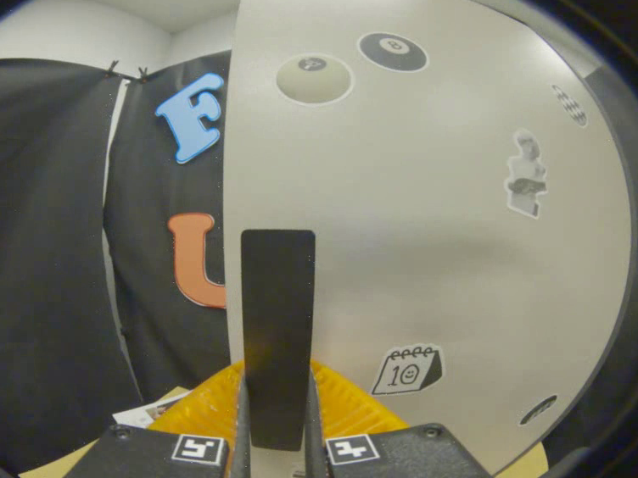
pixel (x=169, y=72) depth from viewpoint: 84.2 centimeters
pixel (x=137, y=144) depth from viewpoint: 80.7 centimeters
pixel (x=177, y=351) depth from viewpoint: 72.7 centimeters
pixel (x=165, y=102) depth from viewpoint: 82.8 centimeters
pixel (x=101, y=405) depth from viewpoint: 55.7 centimeters
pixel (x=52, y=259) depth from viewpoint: 54.1 centimeters
